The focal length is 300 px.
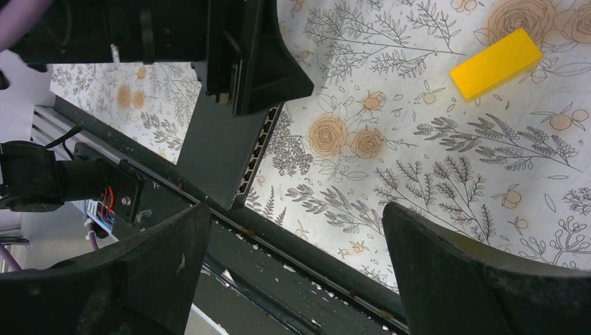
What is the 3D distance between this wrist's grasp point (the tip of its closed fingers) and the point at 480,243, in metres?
0.081

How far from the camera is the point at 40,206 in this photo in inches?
15.55

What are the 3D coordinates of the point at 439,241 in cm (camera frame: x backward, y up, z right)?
(-9.2, -2.1, 4.3)

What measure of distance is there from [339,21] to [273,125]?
122 millimetres

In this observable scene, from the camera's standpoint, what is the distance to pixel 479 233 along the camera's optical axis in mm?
234

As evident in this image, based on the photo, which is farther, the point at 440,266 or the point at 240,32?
the point at 240,32

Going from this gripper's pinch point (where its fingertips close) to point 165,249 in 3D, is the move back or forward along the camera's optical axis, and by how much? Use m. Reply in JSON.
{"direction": "back", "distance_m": 0.051}

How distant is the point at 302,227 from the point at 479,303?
24.8 cm

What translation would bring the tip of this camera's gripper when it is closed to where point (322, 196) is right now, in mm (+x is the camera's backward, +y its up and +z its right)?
(-152, -7, 25)

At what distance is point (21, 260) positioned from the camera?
67.6cm

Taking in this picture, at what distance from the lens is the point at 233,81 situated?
0.726 feet

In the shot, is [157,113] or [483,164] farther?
[157,113]

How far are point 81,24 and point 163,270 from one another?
6.18 inches

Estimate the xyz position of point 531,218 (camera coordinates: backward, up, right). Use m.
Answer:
(-0.217, -0.035, 0.170)

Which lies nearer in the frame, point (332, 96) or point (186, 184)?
point (332, 96)

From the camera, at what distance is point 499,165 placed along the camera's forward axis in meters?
0.227

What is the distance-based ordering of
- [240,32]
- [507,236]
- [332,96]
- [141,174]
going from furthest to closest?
1. [141,174]
2. [332,96]
3. [507,236]
4. [240,32]

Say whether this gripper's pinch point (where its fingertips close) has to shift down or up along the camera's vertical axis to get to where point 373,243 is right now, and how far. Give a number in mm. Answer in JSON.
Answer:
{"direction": "down", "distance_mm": 49}

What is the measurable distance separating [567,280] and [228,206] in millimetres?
308

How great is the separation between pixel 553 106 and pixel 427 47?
10.1cm

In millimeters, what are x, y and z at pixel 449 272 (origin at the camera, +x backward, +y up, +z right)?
(-84, -28, 42)

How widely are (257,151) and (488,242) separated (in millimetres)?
229

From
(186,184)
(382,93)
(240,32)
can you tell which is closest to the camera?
(240,32)

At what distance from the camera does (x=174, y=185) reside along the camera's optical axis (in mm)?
431

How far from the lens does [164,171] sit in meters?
0.442

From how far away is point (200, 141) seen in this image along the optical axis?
0.351 meters

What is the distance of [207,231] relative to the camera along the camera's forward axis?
0.478ft
